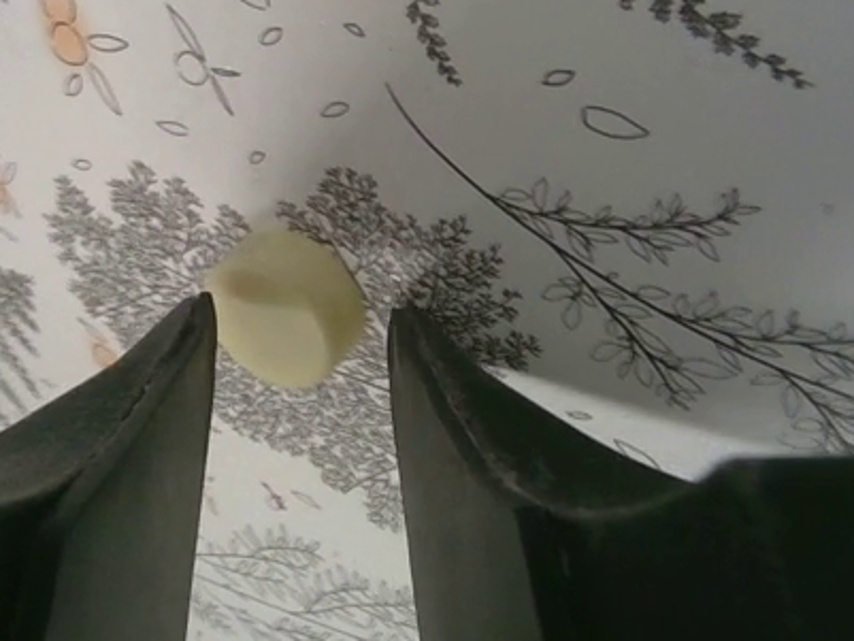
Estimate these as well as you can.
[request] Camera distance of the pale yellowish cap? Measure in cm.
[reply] 14.7 centimetres
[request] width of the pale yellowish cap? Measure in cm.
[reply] 2.8 centimetres
